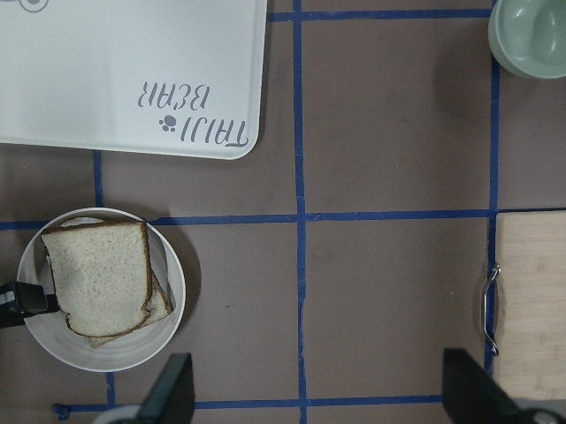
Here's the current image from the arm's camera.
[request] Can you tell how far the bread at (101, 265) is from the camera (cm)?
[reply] approximately 46.5 centimeters
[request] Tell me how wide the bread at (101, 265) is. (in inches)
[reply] approximately 4.1 inches
